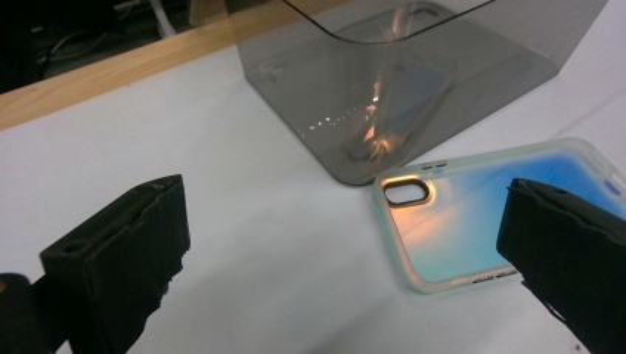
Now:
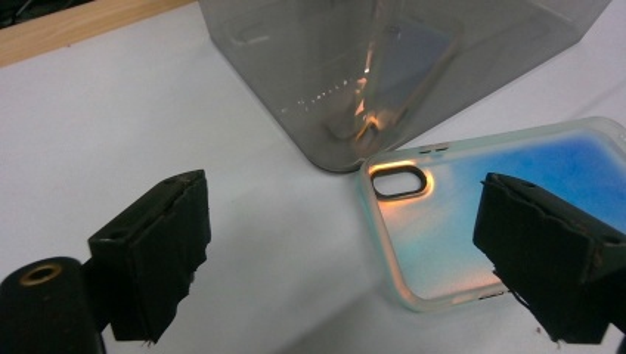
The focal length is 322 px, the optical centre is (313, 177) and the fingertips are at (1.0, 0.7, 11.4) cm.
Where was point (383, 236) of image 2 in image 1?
[395, 235]
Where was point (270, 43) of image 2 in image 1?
[295, 79]
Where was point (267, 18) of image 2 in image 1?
[294, 58]
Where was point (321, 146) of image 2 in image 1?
[341, 164]
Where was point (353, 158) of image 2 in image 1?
[368, 174]
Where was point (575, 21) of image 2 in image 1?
[552, 57]
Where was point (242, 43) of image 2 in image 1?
[272, 80]
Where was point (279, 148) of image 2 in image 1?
[306, 166]
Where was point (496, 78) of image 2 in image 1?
[486, 107]
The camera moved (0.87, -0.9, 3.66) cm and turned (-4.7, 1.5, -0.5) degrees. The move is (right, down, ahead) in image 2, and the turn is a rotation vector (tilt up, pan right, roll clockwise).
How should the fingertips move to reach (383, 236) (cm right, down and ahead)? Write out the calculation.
Same point in image 1: (395, 235)
Lens distortion: small
Corrected for the turn = (395, 235) rotated by (4.7, -1.5, 0.5) degrees = (385, 208)
Disparity in y = 208 − 236 = -28 px
Pixels from centre = 208 − 177 = 31 px
Depth = (focal length × move down − pixels from centre × move ahead) ÷ disparity = (322 × (-0.9) − 31 × 3.66) ÷ (-28) = (-289.8 − 113.46) ÷ (-28) = -403.26 ÷ (-28) = 14.4 cm
Right of the camera = (x − centre x) × depth ÷ focal length = (383 − 313) × 14.4 ÷ 322 = 3.1 cm
Down from the camera = (y − centre y) × depth ÷ focal length = (236 − 177) × 14.4 ÷ 322 = 2.6 cm
Offset = (right, down, depth) − fingertips = (3.1, 2.6, 14.4) − (1.0, 0.7, 11.4) = (2.1, 1.9, 3.0) cm
Between the fingers? no
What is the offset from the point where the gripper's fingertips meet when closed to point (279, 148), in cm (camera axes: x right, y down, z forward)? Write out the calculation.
Same point in image 1: (306, 166)
Lens distortion: small
Corrected for the turn = (306, 166) rotated by (4.7, -1.5, 0.5) degrees = (298, 139)
Disparity in x = 298 − 279 = 19 px
Pixels from centre = 298 − 313 = -15 px
Depth = (focal length × move right − pixels from centre × move ahead) ÷ disparity = (322 × 0.87 − (-15) × 3.66) ÷ 19 = (280.14 − (-54.9)) ÷ 19 = 335.04 ÷ 19 = 17.6 cm
Right of the camera = (x − centre x) × depth ÷ focal length = (279 − 313) × 17.6 ÷ 322 = -1.9 cm
Down from the camera = (y − centre y) × depth ÷ focal length = (148 − 177) × 17.6 ÷ 322 = -1.6 cm
Offset = (right, down, depth) − fingertips = (-1.9, -1.6, 17.6) − (1.0, 0.7, 11.4) = (-2.9, -2.3, 6.2) cm
Between the fingers? no
